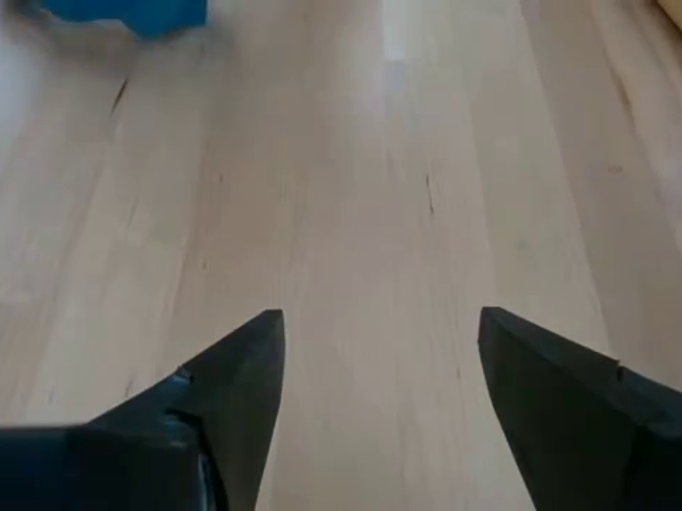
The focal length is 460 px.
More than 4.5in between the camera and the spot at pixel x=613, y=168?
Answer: yes
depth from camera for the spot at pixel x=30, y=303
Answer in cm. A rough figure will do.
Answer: ~19cm
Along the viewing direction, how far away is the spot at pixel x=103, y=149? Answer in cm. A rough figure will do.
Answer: ~23cm
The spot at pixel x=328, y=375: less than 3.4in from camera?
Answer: no
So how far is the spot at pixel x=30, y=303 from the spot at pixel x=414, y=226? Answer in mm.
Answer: ~171mm
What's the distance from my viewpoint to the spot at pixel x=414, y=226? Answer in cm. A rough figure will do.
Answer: ~22cm
